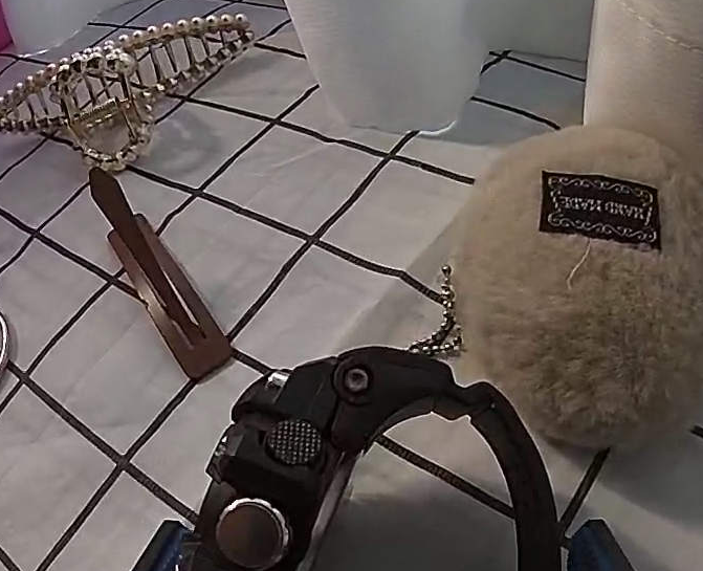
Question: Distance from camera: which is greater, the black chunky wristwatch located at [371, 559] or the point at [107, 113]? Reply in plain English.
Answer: In this photo, of the black chunky wristwatch located at [371, 559] and the point at [107, 113], the more distant one is the point at [107, 113].

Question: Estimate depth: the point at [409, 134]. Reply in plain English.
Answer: The z-distance from the camera to the point at [409, 134] is 0.204 m.

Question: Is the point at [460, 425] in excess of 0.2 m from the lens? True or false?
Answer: False.

